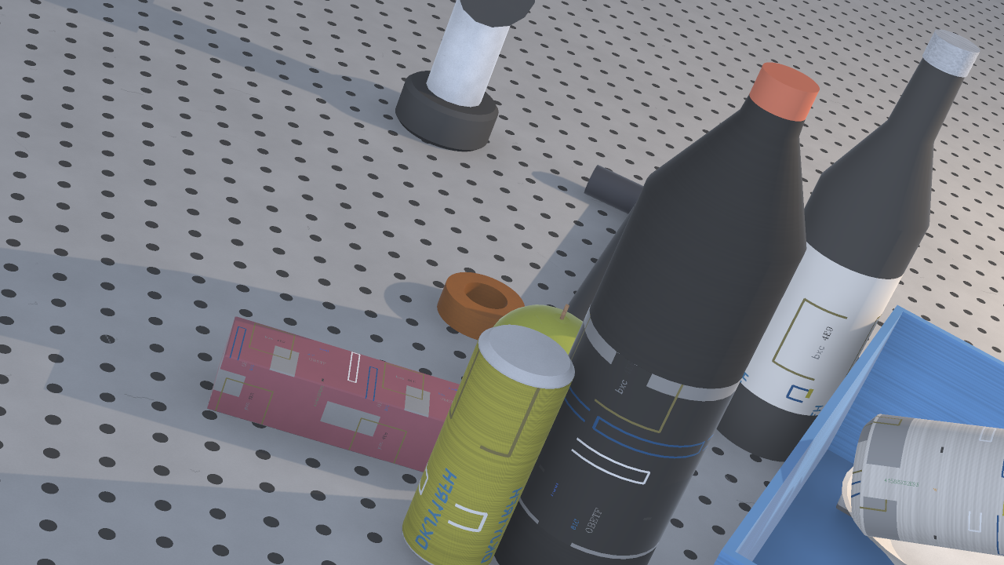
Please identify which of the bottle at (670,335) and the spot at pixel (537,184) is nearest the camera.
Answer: The bottle at (670,335).
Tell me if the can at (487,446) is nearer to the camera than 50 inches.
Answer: Yes.
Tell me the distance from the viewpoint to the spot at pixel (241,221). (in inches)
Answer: Approximately 45.7 inches.
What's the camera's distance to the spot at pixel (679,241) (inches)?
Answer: Approximately 32.4 inches.
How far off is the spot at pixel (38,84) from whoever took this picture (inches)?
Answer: Approximately 48.4 inches.
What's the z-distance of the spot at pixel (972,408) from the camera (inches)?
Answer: Approximately 44.1 inches.
